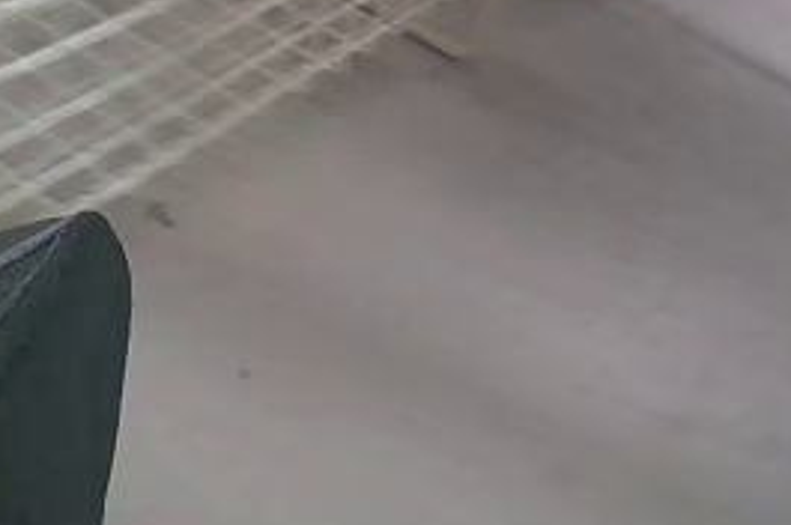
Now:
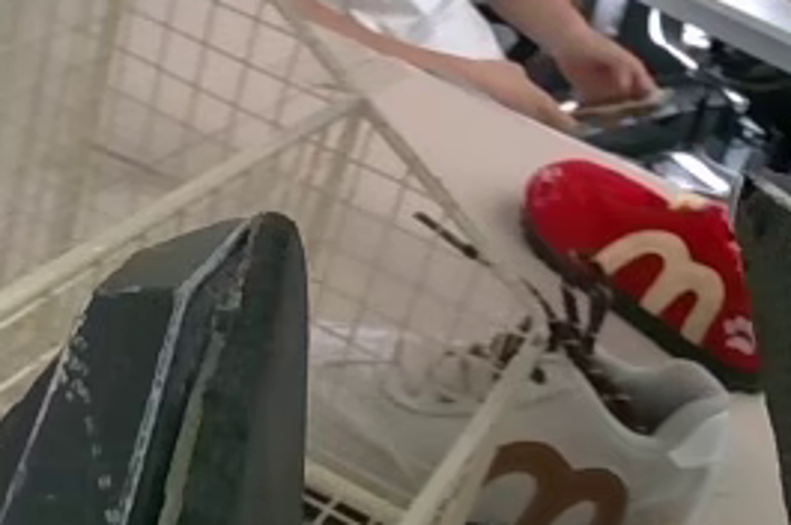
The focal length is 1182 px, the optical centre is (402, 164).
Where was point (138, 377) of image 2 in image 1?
on the gripper
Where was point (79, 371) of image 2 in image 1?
on the gripper
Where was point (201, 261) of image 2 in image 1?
on the gripper
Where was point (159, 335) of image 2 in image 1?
on the gripper
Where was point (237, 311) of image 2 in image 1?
on the gripper
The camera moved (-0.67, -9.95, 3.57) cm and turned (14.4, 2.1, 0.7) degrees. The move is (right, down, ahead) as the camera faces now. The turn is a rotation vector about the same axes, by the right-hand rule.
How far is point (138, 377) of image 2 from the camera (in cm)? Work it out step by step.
Match in image 1: it moves with the camera, so can't triangulate
Depth ≈ 6.8 cm
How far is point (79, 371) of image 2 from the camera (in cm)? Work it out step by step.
Match in image 1: it moves with the camera, so can't triangulate
Depth ≈ 7.0 cm
